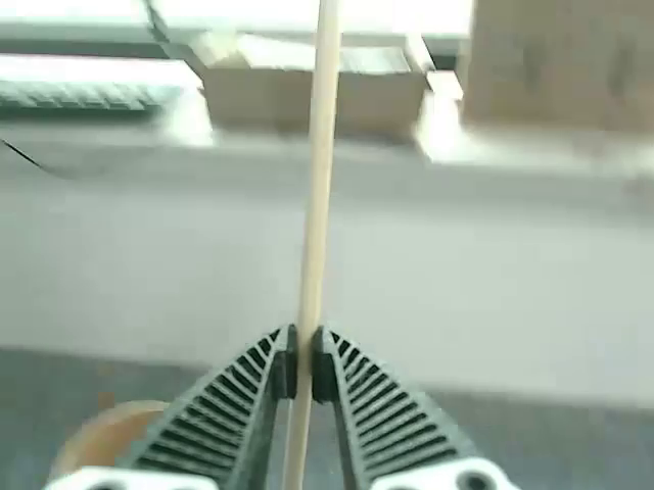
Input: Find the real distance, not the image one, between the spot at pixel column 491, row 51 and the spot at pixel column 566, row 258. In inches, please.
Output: Roughly 8.0 inches in a straight line.
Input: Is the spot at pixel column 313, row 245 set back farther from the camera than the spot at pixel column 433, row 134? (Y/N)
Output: N
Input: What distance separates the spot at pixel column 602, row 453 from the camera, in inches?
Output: I'd say 17.1 inches.
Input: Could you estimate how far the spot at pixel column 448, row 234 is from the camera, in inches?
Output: The depth is 17.1 inches.
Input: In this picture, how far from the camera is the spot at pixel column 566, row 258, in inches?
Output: Maybe 17.2 inches.
